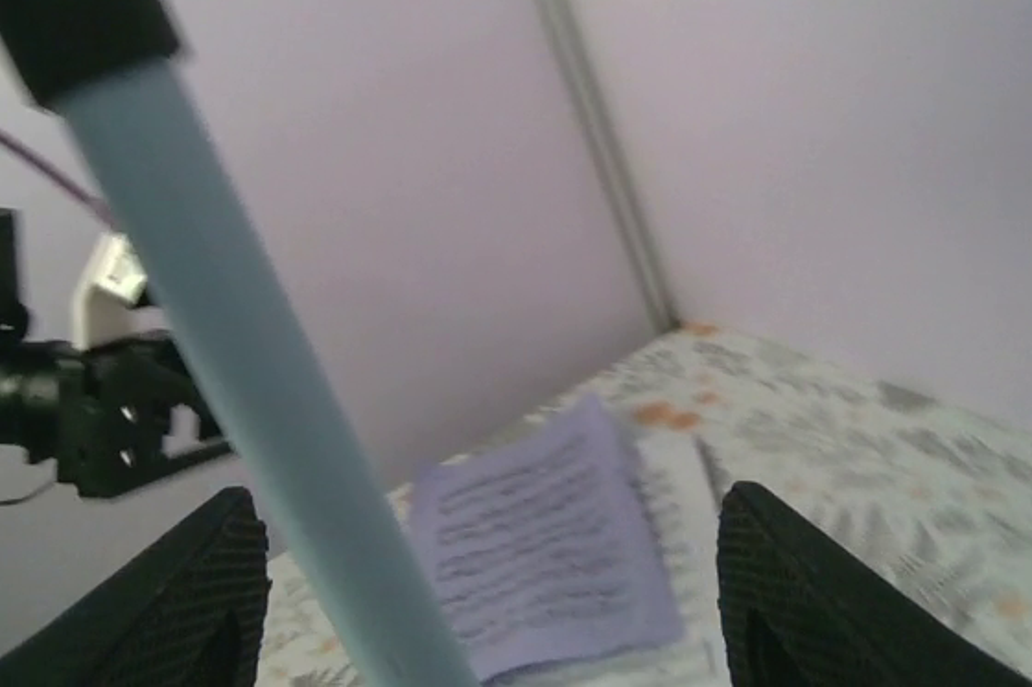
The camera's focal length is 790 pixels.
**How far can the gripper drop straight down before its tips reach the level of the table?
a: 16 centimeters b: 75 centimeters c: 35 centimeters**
c

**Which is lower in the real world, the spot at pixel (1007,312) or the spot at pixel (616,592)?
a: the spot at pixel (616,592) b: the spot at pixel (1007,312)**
a

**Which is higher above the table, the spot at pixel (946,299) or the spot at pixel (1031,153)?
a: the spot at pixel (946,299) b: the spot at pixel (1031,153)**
b

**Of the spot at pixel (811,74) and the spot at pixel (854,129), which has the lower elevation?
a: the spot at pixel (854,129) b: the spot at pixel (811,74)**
a

